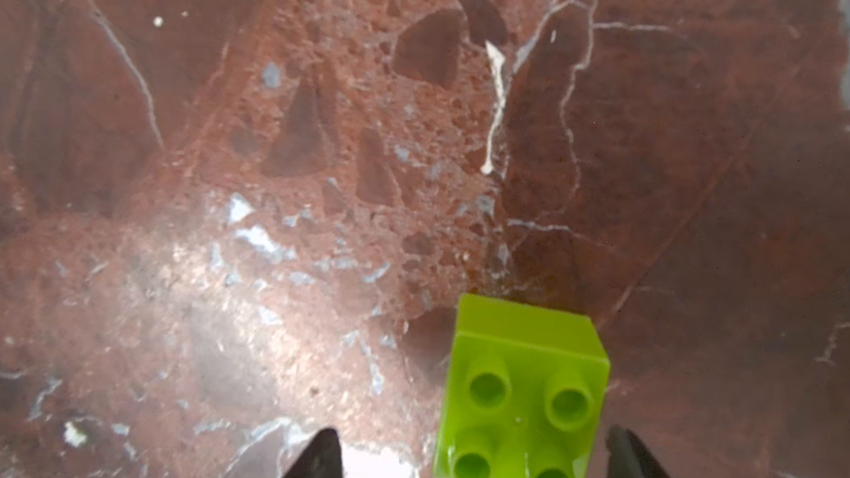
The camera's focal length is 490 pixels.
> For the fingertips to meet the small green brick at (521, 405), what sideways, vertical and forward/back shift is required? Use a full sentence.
From the current fingertip position, the small green brick at (521, 405) is reached by moving 0.01 metres right, 0.00 metres up and 0.01 metres forward.
